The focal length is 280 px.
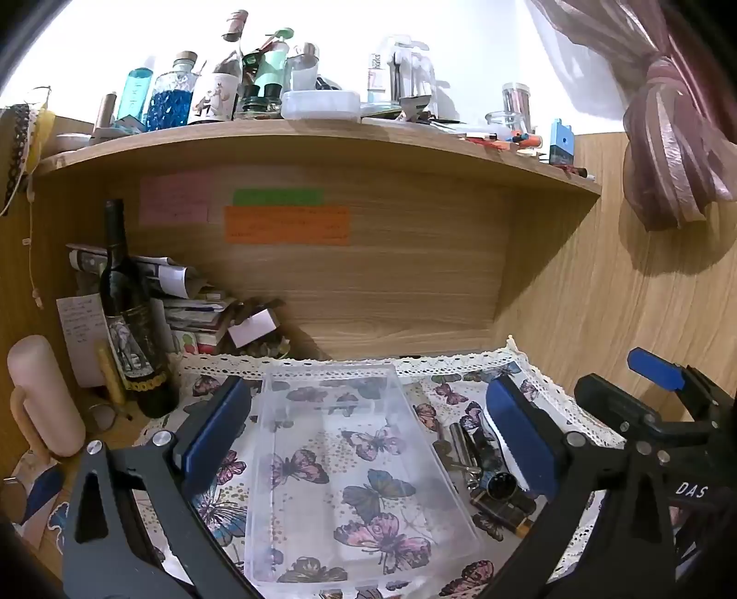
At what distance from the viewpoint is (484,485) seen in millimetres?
251

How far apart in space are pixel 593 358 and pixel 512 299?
22.2cm

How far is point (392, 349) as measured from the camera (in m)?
0.55

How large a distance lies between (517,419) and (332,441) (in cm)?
28.7

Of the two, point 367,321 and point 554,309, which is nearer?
point 554,309

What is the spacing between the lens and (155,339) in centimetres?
28.8

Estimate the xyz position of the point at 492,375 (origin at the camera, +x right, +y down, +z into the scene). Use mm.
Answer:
(224, 140, 466)

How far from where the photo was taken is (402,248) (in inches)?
19.20

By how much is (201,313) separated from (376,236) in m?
0.30

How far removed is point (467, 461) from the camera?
28.0cm

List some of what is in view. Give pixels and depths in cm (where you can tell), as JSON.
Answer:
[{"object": "dark bottle", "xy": [129, 323], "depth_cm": 24.7}, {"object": "clear tray", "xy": [349, 474]}]

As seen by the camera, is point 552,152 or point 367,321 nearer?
point 552,152

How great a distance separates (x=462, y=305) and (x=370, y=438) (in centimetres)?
33.2

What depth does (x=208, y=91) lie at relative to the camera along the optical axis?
19.2cm

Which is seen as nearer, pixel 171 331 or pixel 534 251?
pixel 171 331

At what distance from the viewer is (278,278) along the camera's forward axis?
46.2 cm

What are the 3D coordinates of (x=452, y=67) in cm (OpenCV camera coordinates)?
(16.3, -45.2, 39.9)

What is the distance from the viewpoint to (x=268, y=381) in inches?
12.03
